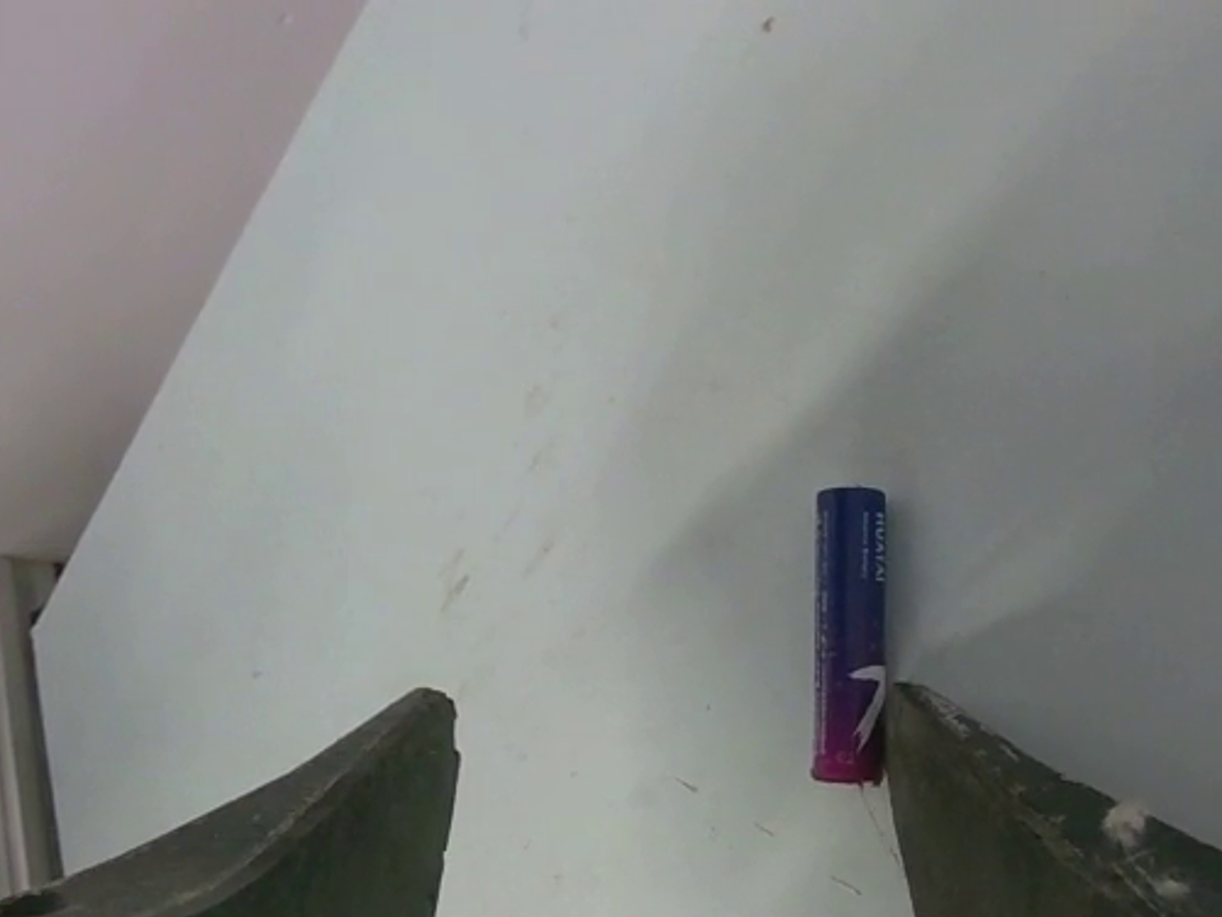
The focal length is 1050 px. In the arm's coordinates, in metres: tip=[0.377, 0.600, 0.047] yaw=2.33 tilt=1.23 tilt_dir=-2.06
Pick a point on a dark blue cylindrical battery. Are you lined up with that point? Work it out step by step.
Dark blue cylindrical battery: at (850, 508)
Where the gripper would land if lowered straight down: (774, 718)
Error right in the picture: about 0.021 m
Error up in the picture: about 0.028 m
Picture right, in the arm's axes = (cos(yaw), sin(yaw)) = (cos(2.33), sin(2.33)) = (-0.688, 0.725)
Picture up, in the arm's axes = (-sin(yaw), cos(yaw)) = (-0.725, -0.688)
Move = error right * picture right + error up * picture up = 0.021 * (-0.688, 0.725) + 0.028 * (-0.725, -0.688) = (-0.035, -0.004) m
Goal = tip + move = (0.377, 0.600) + (-0.035, -0.004) = (0.342, 0.596) m
Length of the move = sqrt((-0.035)^2 + (-0.004)^2) = 0.035 m
Lined up (within 0.02 m)? 0.035 >= 0.02, so no
